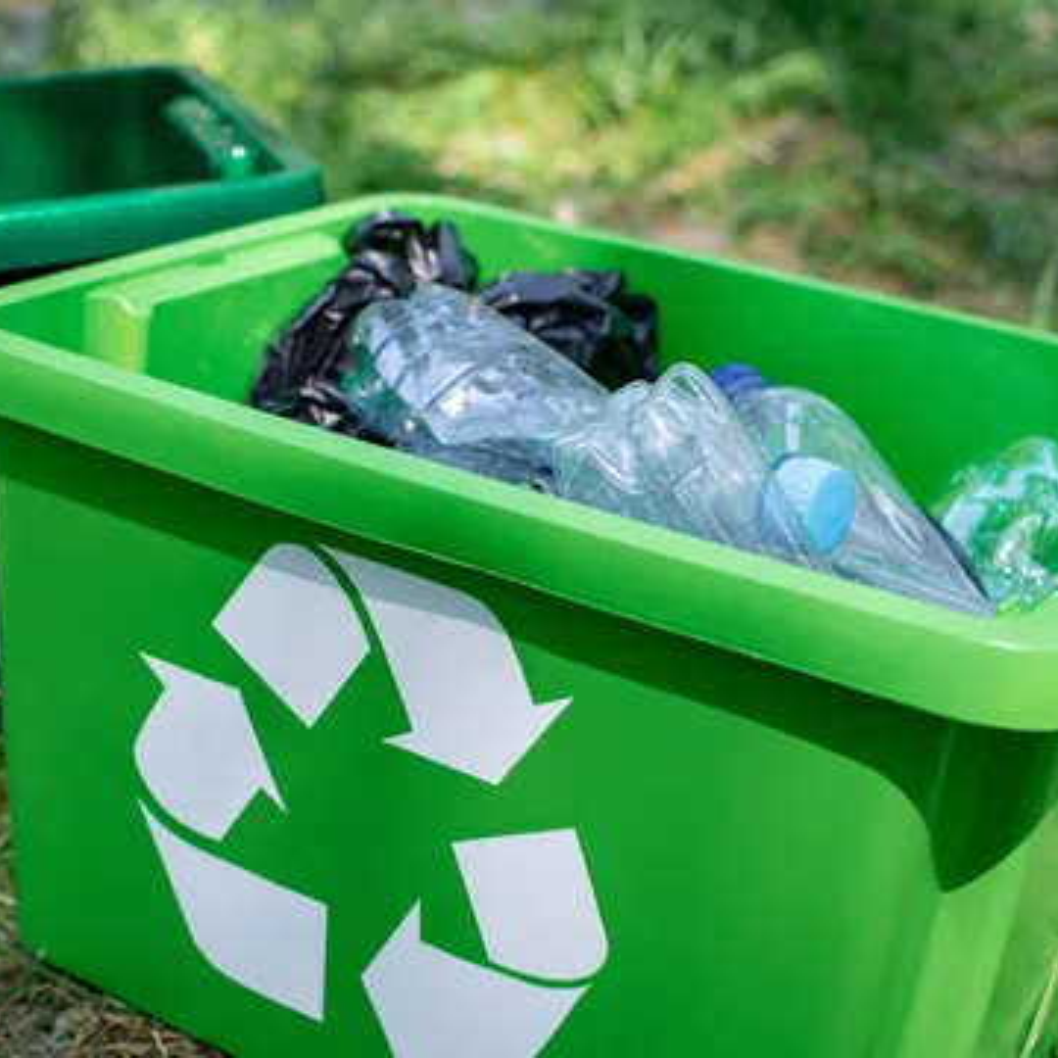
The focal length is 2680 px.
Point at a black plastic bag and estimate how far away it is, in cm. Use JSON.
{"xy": [445, 260], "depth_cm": 128.4}
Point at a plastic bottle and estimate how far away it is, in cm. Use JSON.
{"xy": [583, 427], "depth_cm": 114.4}
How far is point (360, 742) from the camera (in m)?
1.057
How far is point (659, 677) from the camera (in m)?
0.974
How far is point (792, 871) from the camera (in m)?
0.971
